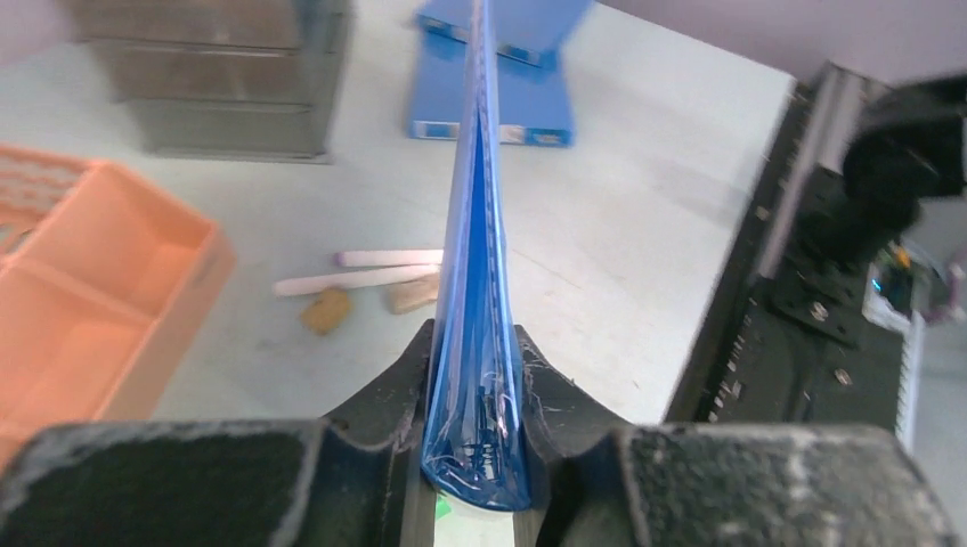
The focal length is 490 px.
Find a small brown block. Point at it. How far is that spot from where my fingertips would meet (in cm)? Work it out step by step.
Where the fingertips would meet: at (480, 333), depth ≈ 14.9 cm
Small brown block: at (327, 312), depth ≈ 35.4 cm
Ahead = object depth - fingertip depth = 35.4 - 14.9 = 20.5 cm
Right of the fingertips ≈ -11.3 cm
Down from the fingertips ≈ 0.9 cm
Total distance = √(ahead² + right² + down²) = √(20.5² + (-11.3)² + 0.9²) = 23.4 cm
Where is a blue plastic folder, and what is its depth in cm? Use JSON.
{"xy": [468, 393], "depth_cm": 9.8}
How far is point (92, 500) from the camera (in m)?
0.032
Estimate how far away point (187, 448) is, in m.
0.034
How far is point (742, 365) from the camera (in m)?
0.368
